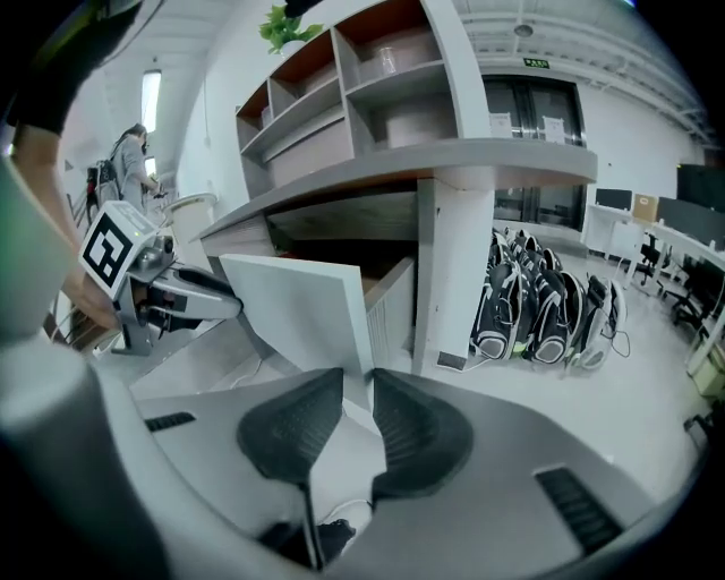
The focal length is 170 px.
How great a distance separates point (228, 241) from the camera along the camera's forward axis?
33.3 cm

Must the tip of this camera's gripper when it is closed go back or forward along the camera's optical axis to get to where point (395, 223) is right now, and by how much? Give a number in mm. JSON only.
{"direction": "forward", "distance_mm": 32}

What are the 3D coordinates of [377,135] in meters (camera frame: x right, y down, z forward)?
(0.050, -0.458, 0.414)

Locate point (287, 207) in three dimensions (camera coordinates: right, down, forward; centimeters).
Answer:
(-8.9, -9.6, 18.6)

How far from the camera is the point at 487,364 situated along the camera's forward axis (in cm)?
64.1

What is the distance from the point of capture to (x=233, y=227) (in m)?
0.281

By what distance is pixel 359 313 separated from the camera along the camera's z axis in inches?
3.50

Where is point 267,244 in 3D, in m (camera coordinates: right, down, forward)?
(-0.139, -0.065, 0.234)

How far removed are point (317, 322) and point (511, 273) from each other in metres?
0.759

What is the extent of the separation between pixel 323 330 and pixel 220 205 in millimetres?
1931

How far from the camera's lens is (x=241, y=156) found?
1.937 ft

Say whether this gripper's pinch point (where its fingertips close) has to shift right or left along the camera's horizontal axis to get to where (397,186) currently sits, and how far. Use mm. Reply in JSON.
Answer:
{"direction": "right", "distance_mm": 33}

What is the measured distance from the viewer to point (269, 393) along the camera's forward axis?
0.065 m

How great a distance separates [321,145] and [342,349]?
0.718 metres

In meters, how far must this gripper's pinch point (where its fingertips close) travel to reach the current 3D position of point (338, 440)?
0.621

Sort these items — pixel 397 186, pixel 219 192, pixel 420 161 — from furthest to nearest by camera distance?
pixel 219 192 → pixel 397 186 → pixel 420 161

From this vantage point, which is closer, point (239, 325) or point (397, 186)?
point (397, 186)

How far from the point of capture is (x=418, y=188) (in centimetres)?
10.2

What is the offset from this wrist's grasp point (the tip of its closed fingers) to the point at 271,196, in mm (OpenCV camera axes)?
(-65, -126, 13)

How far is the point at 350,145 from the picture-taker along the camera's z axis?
1.162ft

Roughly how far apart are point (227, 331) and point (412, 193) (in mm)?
1029

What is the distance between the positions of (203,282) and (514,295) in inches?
34.96

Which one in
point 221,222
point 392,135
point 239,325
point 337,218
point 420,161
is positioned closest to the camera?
point 420,161

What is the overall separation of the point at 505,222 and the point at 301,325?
3182 millimetres

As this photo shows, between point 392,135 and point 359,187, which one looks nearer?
point 359,187

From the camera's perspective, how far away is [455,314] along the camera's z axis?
55.2 centimetres

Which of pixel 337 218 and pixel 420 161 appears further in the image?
pixel 337 218
